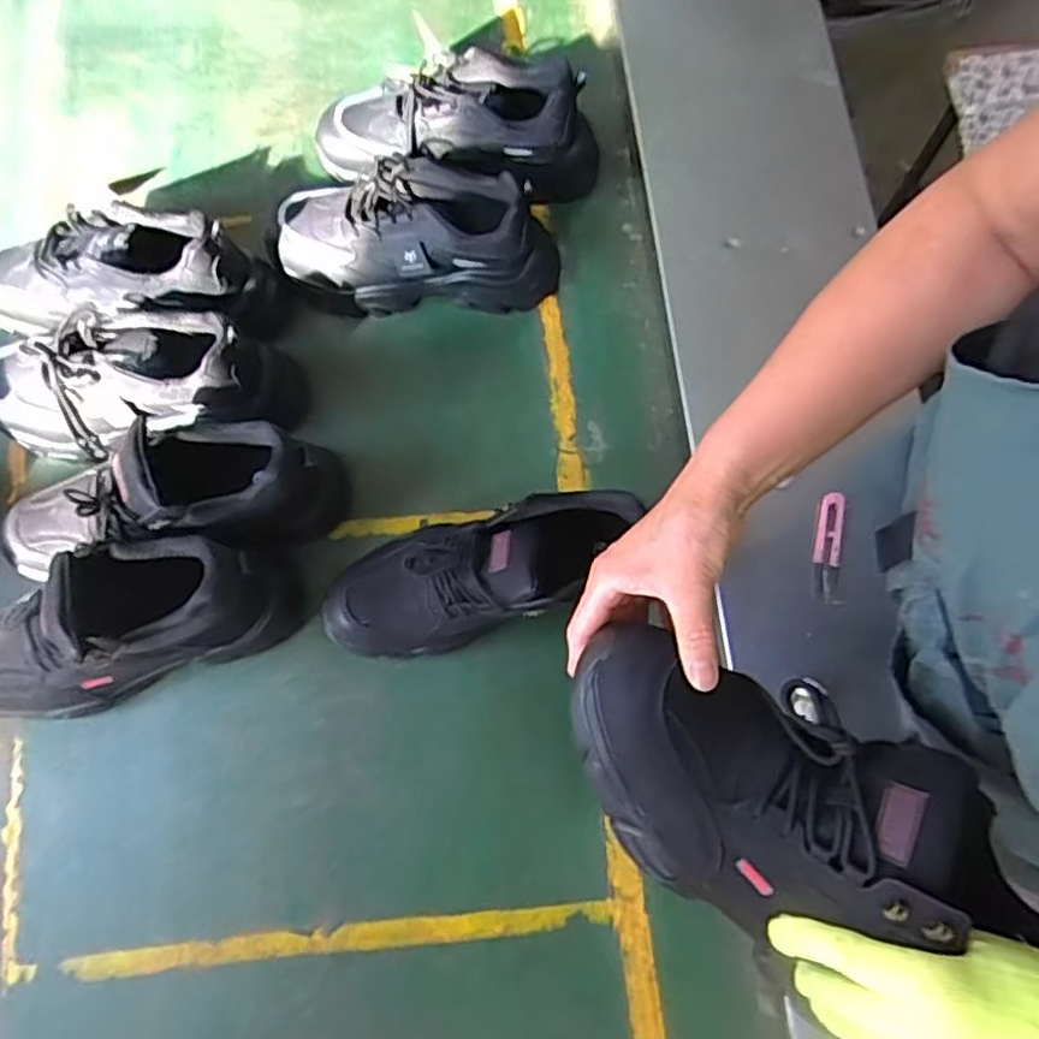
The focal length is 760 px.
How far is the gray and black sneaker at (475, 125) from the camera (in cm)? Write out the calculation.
Edge pixels: (317, 122), (600, 152)
Physical size across the line of sight: about 30.6 cm
Size in the image = sqrt((600 - 317)^2 + (152 - 122)^2) = 285 px
Depth = focal length * physical size / size in the image = 760 * 30.6 / 285 = 81.6 cm
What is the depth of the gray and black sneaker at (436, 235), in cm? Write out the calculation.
Edge pixels: (274, 250), (556, 242)
Physical size across the line of sight: about 29.1 cm
Size in the image = sqrt((556 - 274)^2 + (250 - 242)^2) = 282 px
Depth = focal length * physical size / size in the image = 760 * 29.1 / 282 = 78.4 cm
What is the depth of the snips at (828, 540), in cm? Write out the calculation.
Edge pixels: (836, 491), (825, 602)
Physical size across the line of sight: about 10.5 cm
Size in the image = sqrt((836 - 825)^2 + (602 - 491)^2) = 112 px
Depth = focal length * physical size / size in the image = 760 * 10.5 / 112 = 71.2 cm
